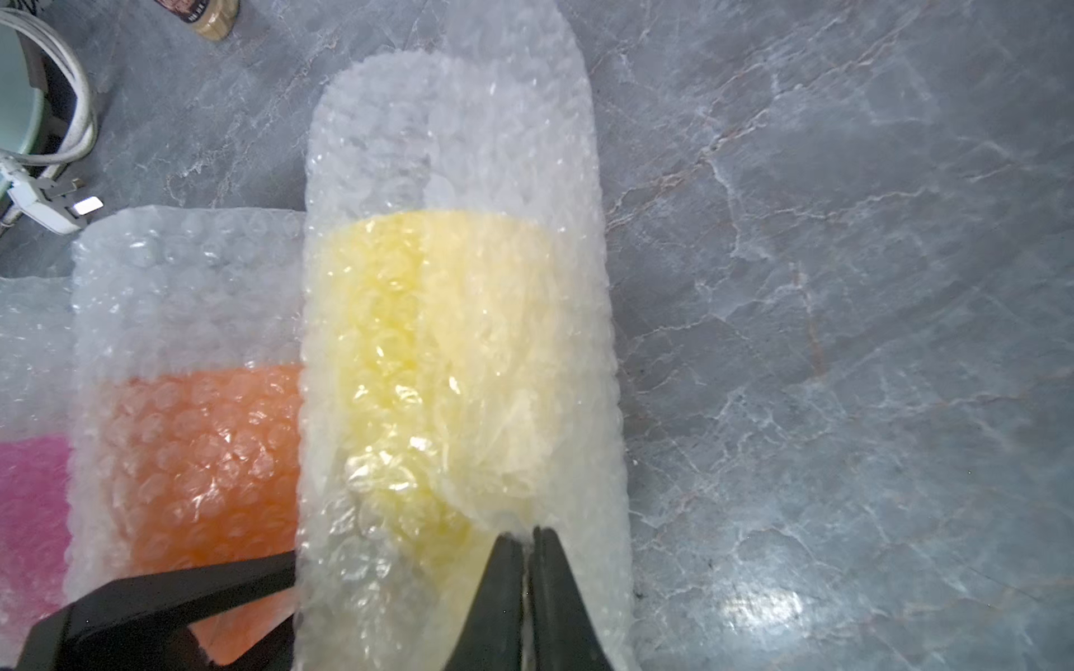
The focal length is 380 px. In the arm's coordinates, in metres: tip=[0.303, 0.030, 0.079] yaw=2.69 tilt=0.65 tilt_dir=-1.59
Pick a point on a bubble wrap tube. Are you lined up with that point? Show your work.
Bubble wrap tube: at (188, 280)
Spot straight below the gripper: (580, 481)
Error right in the image ~ -0.131 m
Error up in the image ~ 0.073 m
Image right, in the arm's axes = (cos(yaw), sin(yaw)) = (cos(2.69), sin(2.69)) = (-0.900, 0.436)
Image up, in the arm's axes = (-sin(yaw), cos(yaw)) = (-0.436, -0.900)
Move = error right * image right + error up * image up = -0.131 * (-0.900, 0.436) + 0.073 * (-0.436, -0.900) = (0.086, -0.123) m
Target = tip + move = (0.303, 0.030) + (0.086, -0.123) = (0.389, -0.093) m
Distance to move = sqrt(0.086**2 + (-0.123)**2) = 0.150 m
Lined up (within 0.02 m)? 0.150 >= 0.02, so no
